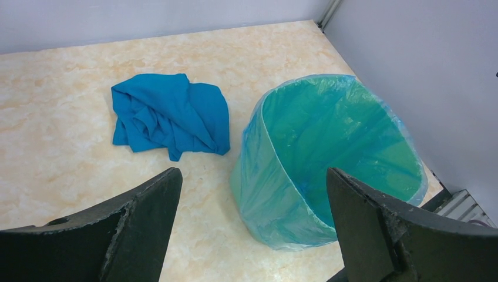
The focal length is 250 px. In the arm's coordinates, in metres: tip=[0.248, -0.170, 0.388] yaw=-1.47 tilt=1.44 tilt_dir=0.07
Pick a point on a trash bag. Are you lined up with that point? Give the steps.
Trash bag: at (324, 126)
Going straight down, the gripper lands at: (195, 258)
Error right in the picture ≈ 0.184 m
Error up in the picture ≈ 0.199 m
Picture right, in the arm's axes = (cos(yaw), sin(yaw)) = (cos(-1.47), sin(-1.47)) = (0.101, -0.995)
Picture up, in the arm's axes = (-sin(yaw), cos(yaw)) = (0.995, 0.101)
Move = error right × picture right + error up × picture up = 0.184 × (0.101, -0.995) + 0.199 × (0.995, 0.101) = (0.217, -0.163) m
Goal = tip + move = (0.248, -0.170) + (0.217, -0.163) = (0.465, -0.333) m
Length of the move = √(0.217² + (-0.163)²) = 0.271 m
Lined up (within 0.02 m)? 0.271 ≥ 0.02, so no
